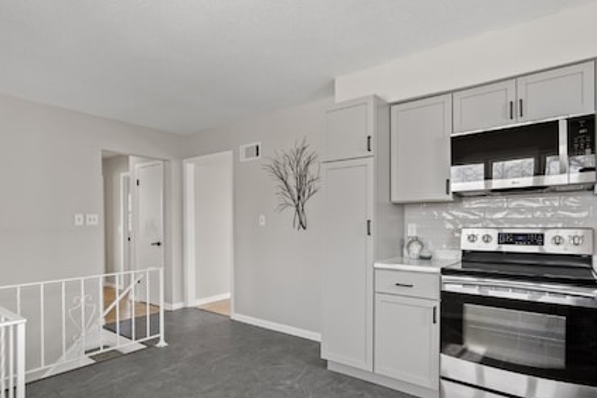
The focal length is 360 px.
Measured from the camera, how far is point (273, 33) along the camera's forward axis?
2580mm

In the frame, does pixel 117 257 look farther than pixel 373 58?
Yes

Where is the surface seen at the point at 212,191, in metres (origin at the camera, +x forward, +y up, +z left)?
(5.62, 0.09, 1.33)

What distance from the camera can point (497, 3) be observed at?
2.28 meters

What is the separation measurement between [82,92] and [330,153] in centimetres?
248

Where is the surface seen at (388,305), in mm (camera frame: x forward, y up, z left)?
(2656, -805, -672)

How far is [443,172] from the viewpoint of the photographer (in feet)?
9.01

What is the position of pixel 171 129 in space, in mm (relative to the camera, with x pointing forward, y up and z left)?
(5017, 922, 1728)

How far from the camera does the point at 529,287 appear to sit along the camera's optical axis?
2.08m

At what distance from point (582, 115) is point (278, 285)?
10.2ft

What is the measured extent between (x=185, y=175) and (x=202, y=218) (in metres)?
0.66

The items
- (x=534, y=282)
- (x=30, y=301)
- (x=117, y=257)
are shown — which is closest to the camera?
(x=534, y=282)

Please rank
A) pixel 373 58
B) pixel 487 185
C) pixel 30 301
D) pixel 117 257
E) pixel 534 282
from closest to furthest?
pixel 534 282 < pixel 487 185 < pixel 373 58 < pixel 30 301 < pixel 117 257

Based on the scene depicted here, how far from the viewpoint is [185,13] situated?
91.7 inches

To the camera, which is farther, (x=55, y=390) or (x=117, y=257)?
(x=117, y=257)

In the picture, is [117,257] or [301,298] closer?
[301,298]

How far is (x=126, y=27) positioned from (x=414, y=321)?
2.78 m

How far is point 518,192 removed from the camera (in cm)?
259

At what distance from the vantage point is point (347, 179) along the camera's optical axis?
296 cm

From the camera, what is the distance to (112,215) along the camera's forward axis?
278 inches

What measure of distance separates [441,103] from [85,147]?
3732 millimetres

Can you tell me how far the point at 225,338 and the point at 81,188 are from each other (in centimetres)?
231

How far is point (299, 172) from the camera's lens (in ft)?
13.2
